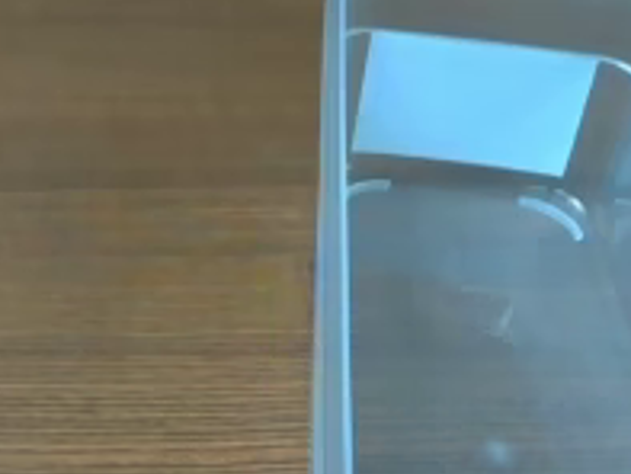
Q: How far does the camera sit from pixel (421, 132) (cm)? Reply in plain English.
A: Pixel (421, 132) appears at a camera distance of 42.4 cm.
Q: What's the straight distance from pixel (421, 132) over to pixel (43, 421) (cm)? Reply in plain English.
A: The vector from pixel (421, 132) to pixel (43, 421) has a length of 19.3 cm.
Q: Work out how far pixel (597, 238) is from the camera's viewpoint. Report lengths in cm. Reply in plain English.
A: From the lens, pixel (597, 238) is about 42.3 cm away.
Q: Depth check: which is nearer the camera, pixel (20, 357) or pixel (14, 11)? Reply in plain English.
A: Comparing how far pixel (20, 357) and pixel (14, 11) are from the camera, the nearer is pixel (20, 357).
Q: Let me know the depth of pixel (501, 373). Report lengths in cm. Reply in plain English.
A: In camera coordinates, pixel (501, 373) has a depth of 35.6 cm.
